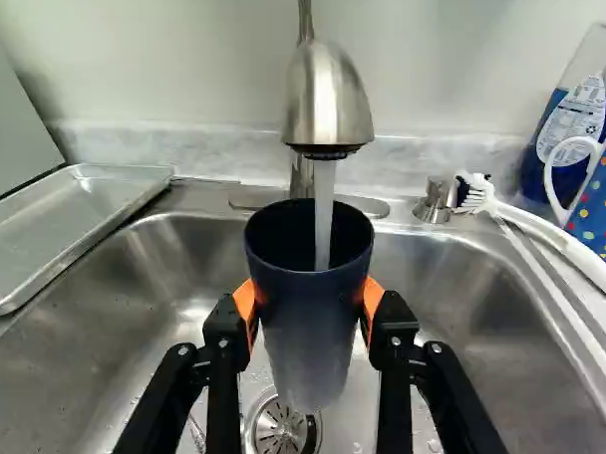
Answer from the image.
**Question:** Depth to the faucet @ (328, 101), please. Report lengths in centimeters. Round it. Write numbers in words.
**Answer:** Twelve centimetres

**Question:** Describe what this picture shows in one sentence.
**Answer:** A gripper with black and orange fingers holds a dark blue cup under running water from a faucet over a stainless steel sink.

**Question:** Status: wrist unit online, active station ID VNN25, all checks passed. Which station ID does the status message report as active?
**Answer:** VNN25

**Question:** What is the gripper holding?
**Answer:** A dark blue cup

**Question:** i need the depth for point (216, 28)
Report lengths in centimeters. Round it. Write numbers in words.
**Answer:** Thirty-six centimetres

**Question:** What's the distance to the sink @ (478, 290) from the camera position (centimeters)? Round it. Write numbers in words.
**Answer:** Thirty-two centimetres

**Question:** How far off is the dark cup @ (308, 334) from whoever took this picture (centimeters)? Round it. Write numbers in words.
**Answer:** Thirteen centimetres

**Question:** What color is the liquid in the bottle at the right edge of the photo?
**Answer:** The liquid in the bottle is blue.

